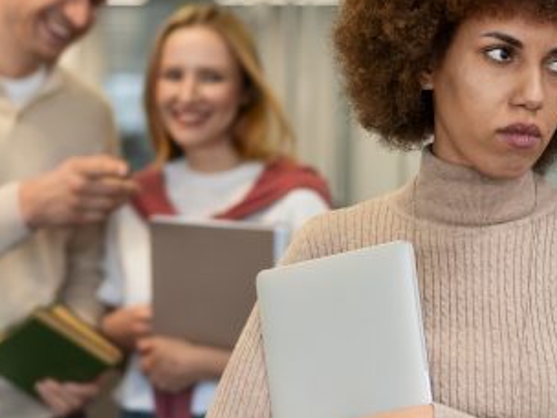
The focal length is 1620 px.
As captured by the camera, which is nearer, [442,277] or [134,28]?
[442,277]

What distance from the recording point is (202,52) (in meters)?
3.15

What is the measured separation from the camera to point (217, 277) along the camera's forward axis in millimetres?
2956

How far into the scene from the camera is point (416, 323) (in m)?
1.69

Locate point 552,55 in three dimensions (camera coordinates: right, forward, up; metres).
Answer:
(0.30, 1.75, 0.17)

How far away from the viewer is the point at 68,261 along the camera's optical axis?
11.0 ft

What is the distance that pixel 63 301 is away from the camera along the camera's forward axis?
3.33 m

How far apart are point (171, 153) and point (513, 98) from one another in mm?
1558

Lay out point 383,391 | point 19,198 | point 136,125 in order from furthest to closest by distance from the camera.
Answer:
point 136,125
point 19,198
point 383,391

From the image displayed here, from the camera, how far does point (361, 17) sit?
1.86 meters

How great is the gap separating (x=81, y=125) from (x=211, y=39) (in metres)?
0.41

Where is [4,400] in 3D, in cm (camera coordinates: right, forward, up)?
(-54, 317, -38)

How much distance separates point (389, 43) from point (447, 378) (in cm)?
39

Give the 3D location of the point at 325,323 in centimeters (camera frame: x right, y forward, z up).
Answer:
(5, 177, -13)

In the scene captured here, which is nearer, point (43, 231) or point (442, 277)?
point (442, 277)

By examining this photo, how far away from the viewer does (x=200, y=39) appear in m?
3.15

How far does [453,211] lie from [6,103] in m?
1.64

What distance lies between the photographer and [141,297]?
3157mm

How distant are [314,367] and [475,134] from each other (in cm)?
31

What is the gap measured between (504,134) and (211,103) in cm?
141

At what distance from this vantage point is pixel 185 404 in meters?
2.96

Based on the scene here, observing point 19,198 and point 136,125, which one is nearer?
point 19,198

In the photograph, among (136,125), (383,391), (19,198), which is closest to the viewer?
(383,391)
